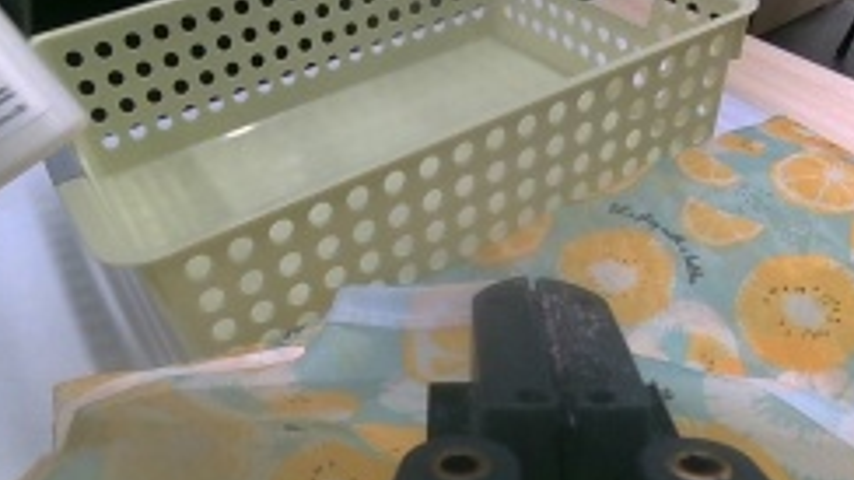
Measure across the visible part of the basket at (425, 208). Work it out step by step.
Physical size ≈ 28.7 cm
Edge pixels: (73, 213), (752, 13)
Size in pixels = √((752 − 73)² + (213 − 13)²) = 708 px
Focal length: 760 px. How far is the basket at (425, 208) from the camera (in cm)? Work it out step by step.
Distance from the camera = focal length × physical size ÷ size in pixels = 760 × 28.7 ÷ 708 = 30.8 cm
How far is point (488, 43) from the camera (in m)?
0.50
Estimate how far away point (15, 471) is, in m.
0.28
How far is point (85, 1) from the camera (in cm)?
79.5
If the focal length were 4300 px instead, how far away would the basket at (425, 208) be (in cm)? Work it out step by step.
Distance from the camera = focal length × physical size ÷ size in pixels = 4300 × 28.7 ÷ 708 = 174.3 cm
